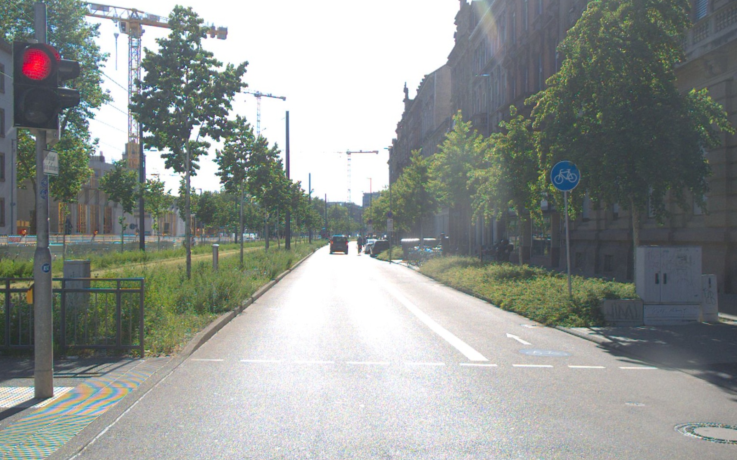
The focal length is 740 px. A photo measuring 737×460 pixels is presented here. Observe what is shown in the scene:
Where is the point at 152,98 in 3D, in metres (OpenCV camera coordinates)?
(-4.55, -2.64, 15.56)

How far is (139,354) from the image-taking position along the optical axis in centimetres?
946

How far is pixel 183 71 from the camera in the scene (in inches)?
638

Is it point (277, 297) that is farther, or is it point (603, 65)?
point (277, 297)

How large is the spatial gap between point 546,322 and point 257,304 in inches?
258

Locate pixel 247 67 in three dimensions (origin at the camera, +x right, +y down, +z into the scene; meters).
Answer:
(-2.74, -3.53, 16.83)

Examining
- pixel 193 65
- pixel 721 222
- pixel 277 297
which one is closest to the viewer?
pixel 193 65

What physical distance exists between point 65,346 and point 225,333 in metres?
3.02

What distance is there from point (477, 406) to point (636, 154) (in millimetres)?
9251

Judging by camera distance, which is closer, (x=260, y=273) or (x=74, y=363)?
(x=74, y=363)

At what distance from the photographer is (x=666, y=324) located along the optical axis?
14.1m

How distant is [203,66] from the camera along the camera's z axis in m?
16.0

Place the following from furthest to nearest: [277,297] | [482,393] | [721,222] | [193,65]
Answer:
[721,222]
[277,297]
[193,65]
[482,393]

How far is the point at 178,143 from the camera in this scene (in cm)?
1629

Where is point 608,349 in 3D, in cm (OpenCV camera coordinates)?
(360, 171, 1124)

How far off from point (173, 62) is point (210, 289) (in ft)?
15.9

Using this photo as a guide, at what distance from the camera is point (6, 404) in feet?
21.8

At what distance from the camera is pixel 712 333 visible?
12400 millimetres

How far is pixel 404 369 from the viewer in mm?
8921

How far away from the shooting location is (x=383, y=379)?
329 inches

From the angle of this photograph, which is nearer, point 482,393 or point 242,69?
point 482,393

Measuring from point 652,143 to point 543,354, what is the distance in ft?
20.6

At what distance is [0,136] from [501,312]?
159ft
